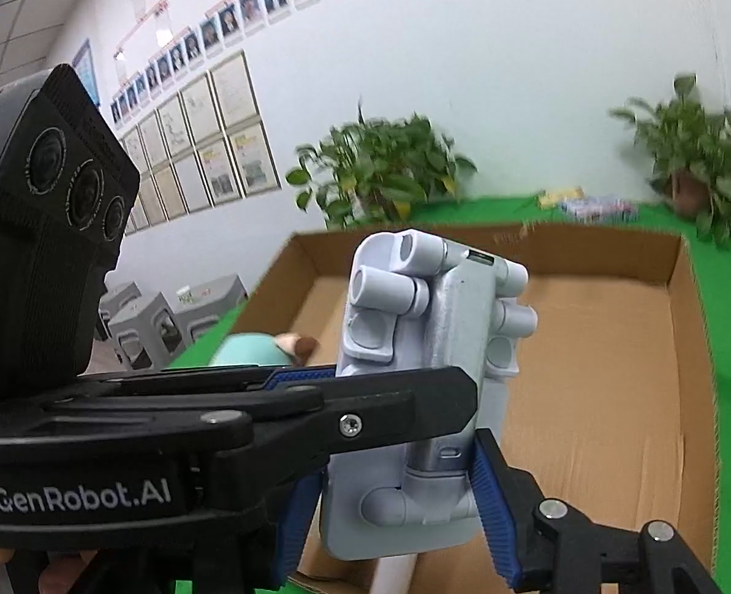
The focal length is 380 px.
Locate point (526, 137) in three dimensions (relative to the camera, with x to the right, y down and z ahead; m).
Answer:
(0.474, -0.500, 0.996)

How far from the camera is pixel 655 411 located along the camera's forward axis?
228 mm

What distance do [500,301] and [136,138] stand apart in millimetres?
2443

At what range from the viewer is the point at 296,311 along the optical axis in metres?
0.481

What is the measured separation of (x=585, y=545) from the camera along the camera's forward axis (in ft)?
0.178

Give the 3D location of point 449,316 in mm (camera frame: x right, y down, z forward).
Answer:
(26, 6, 114)

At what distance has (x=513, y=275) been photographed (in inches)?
4.94

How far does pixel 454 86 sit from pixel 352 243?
873 mm

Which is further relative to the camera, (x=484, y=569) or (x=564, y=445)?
(x=564, y=445)

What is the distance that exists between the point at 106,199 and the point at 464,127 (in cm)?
115.6

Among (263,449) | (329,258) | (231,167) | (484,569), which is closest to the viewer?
(263,449)

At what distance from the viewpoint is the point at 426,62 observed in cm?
101.7

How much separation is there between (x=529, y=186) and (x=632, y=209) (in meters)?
0.359

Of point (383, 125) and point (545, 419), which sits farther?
point (383, 125)

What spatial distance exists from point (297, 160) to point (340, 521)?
1501 millimetres

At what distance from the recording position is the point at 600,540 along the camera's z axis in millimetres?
58

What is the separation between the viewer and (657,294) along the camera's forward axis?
0.961ft

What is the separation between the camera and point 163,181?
1909 mm

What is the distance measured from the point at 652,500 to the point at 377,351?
0.253m

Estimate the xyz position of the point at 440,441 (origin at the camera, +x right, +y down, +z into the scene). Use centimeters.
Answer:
(2.1, 4.2, 10.1)

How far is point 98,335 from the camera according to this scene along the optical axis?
2731 millimetres

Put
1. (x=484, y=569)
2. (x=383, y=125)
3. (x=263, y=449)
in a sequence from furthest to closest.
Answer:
(x=383, y=125)
(x=484, y=569)
(x=263, y=449)

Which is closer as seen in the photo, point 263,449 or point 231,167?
point 263,449
